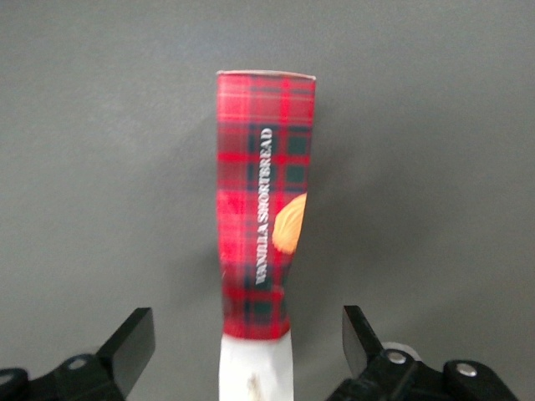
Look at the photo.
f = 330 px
Estimate the distance from the fingertips to the box at (263,209). Round it.
6 cm
